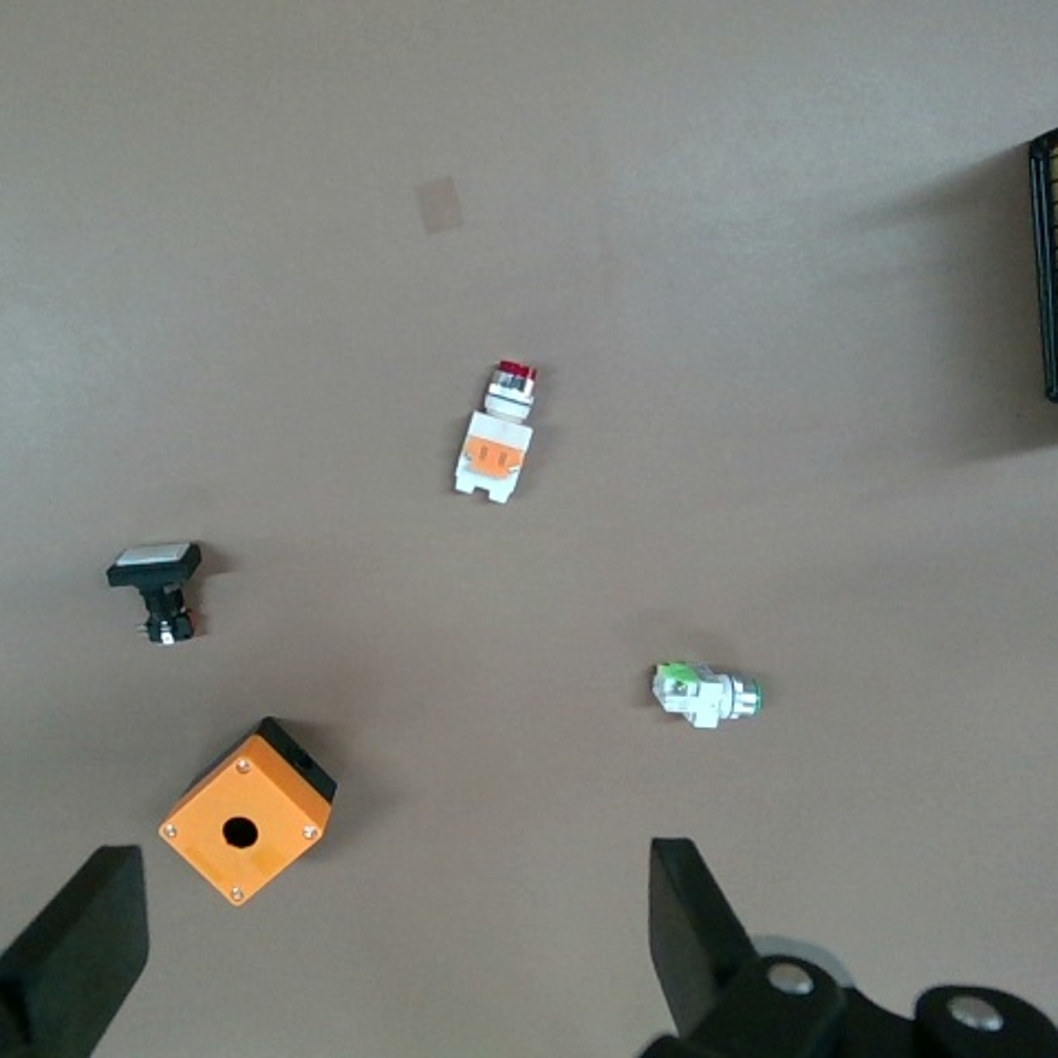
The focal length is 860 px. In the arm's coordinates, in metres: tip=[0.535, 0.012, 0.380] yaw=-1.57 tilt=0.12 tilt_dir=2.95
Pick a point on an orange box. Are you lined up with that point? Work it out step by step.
Orange box: pixel (256, 810)
Going straight down, the gripper lands at: (454, 514)
Error right in the image: about -0.120 m
Error up in the image: about -0.168 m
Image right, in the arm's axes = (cos(yaw), sin(yaw)) = (cos(-1.57), sin(-1.57)) = (0.001, -1.000)
Image up, in the arm's axes = (-sin(yaw), cos(yaw)) = (1.000, 0.001)
Move = error right * image right + error up * image up = -0.120 * (0.001, -1.000) + (-0.168) * (1.000, 0.001) = (-0.168, 0.120) m
Goal = tip + move = (0.535, 0.012) + (-0.168, 0.120) = (0.367, 0.132) m
Distance to move = sqrt((-0.168)^2 + 0.120^2) = 0.206 m
Lined up (within 0.02 m)? 0.206 >= 0.02, so no
